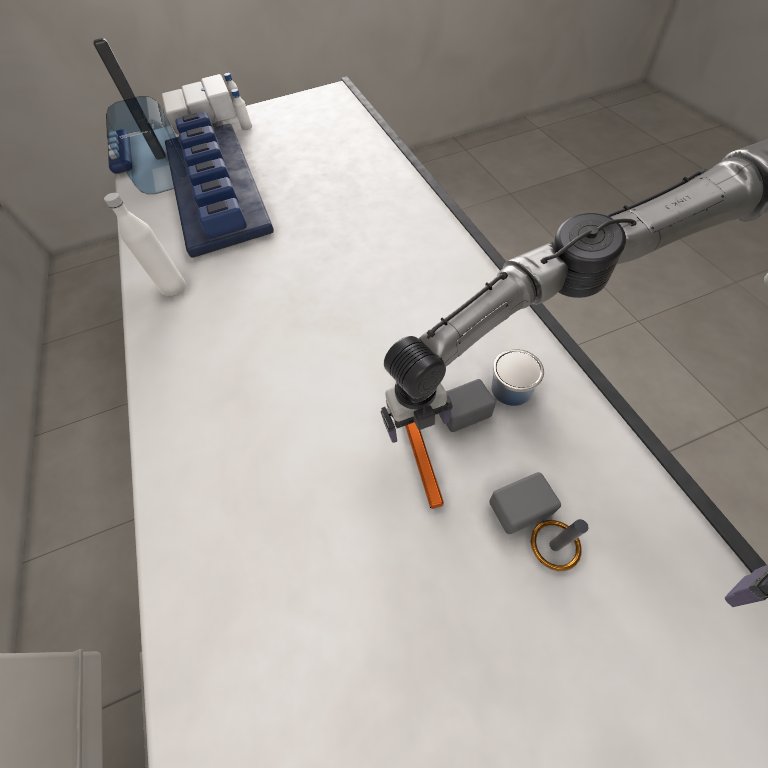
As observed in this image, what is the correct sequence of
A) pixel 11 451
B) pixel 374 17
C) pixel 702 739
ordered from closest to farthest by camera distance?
pixel 702 739, pixel 11 451, pixel 374 17

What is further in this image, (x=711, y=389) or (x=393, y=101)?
(x=393, y=101)

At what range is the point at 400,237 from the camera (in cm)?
119.7

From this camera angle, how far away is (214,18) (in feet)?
6.81

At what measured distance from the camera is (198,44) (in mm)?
2131

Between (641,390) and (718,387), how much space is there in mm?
327

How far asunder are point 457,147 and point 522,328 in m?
2.57

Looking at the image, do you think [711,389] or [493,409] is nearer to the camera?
[493,409]

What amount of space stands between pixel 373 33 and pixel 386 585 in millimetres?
2911

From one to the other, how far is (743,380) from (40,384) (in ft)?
11.00

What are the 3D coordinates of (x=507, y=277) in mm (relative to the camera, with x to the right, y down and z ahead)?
(190, -164, 630)

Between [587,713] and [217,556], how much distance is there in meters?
0.64

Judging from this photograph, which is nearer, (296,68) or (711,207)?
(711,207)

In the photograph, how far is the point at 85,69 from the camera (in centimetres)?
204.5

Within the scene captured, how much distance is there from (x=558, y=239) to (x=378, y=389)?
0.47 metres

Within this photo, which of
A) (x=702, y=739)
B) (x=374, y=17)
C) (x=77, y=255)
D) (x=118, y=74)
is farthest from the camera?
(x=77, y=255)

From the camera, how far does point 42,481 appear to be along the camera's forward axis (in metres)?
1.80

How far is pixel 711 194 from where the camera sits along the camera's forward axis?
0.62 metres

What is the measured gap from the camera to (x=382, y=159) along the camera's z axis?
142.7 cm

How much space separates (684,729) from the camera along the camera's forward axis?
22.85 inches

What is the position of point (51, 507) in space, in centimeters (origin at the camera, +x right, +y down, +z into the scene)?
(-140.5, 52.2, 173.1)

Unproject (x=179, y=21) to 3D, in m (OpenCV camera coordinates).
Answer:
(-1.017, -1.804, 2.038)

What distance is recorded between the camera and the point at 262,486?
2.690 feet
